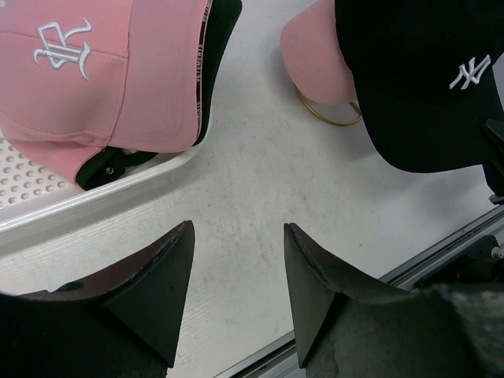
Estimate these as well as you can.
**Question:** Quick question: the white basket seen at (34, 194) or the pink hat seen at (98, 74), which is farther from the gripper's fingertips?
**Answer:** the white basket

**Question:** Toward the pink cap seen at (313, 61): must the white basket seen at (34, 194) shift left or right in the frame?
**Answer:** right

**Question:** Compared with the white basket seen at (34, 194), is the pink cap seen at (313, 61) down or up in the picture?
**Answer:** up

